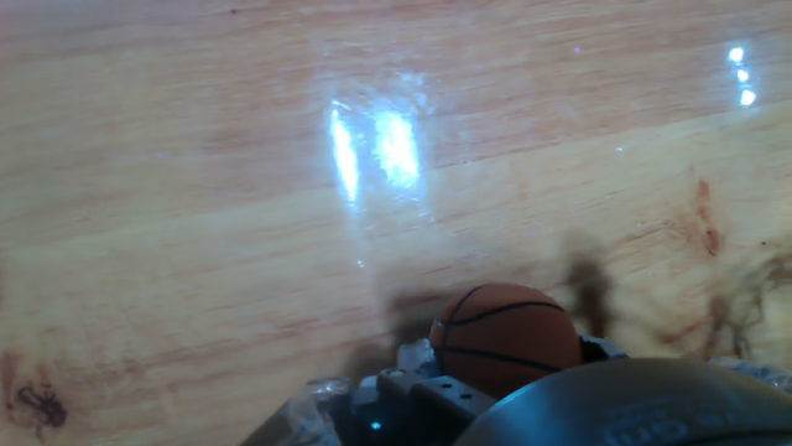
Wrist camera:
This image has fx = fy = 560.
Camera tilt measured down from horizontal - 89 deg
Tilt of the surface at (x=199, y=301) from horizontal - 0 deg
